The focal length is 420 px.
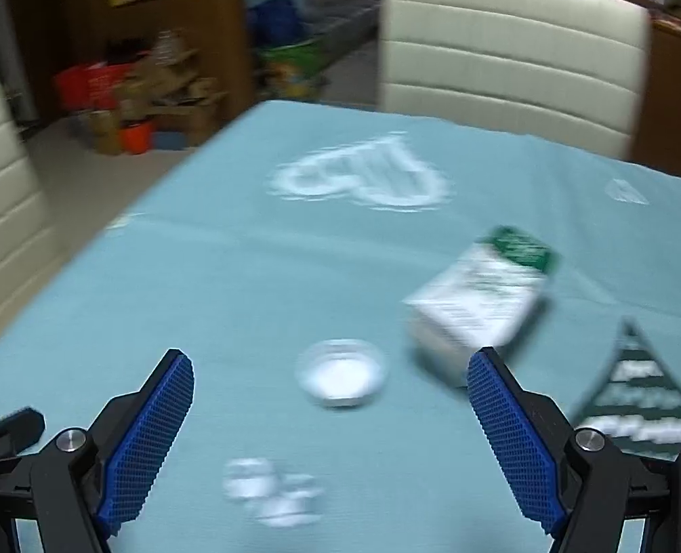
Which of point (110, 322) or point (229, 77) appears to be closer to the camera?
point (110, 322)

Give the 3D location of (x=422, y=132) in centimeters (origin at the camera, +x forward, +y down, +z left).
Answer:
(46.6, -16.9, -9.8)

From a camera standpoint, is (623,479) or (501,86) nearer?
(623,479)

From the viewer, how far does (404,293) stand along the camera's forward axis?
0.285 m

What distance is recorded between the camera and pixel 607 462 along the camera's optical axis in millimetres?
65

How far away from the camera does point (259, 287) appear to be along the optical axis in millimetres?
292

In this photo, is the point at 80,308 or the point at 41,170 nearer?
the point at 80,308

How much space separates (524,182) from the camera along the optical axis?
385 millimetres

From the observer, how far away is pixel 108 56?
6.318 feet

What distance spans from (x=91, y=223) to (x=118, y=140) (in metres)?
0.729

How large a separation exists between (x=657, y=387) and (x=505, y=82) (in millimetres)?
474

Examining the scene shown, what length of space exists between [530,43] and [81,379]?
0.641 meters

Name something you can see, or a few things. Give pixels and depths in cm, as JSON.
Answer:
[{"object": "carton", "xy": [477, 305], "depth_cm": 22.6}, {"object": "cap", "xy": [341, 373], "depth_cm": 23.3}]

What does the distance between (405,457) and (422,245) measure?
0.557 ft

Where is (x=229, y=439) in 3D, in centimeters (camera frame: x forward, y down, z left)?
(20.9, 8.9, 5.9)

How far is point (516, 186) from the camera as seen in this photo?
37.9 cm

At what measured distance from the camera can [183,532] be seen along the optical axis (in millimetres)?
169

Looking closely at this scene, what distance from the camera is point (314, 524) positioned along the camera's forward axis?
0.176 metres
